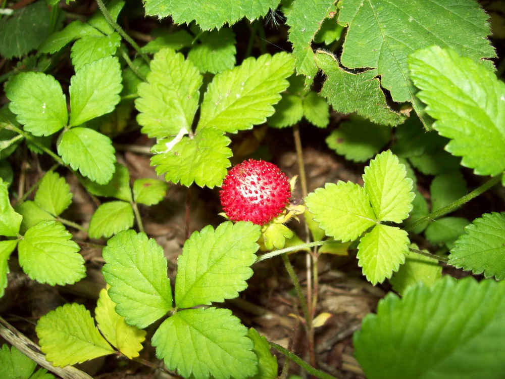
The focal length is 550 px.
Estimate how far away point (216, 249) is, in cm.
9.2
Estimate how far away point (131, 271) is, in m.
0.093
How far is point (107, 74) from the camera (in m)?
0.105
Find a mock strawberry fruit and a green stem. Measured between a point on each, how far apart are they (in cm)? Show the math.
Mock strawberry fruit: at (254, 192), depth ≈ 9.6 cm
Green stem: at (455, 204), depth ≈ 9.3 cm
Gap in the image plane ≈ 3.4 cm
Depth gap = 9.6 − 9.3 = 0.3 cm
Straight-line distance = √(gap in the image plane² + depth gap²) = √(3.4² + 0.3²) = 3.4 cm
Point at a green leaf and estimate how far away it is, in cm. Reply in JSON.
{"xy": [137, 277], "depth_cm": 9.3}
